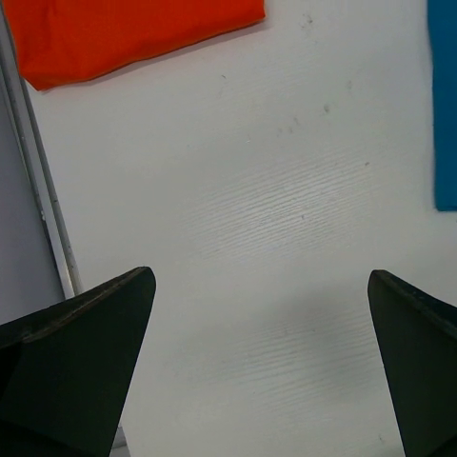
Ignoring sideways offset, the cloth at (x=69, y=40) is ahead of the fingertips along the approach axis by 280 mm.
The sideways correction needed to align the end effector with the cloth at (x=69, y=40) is 189 mm to the left.
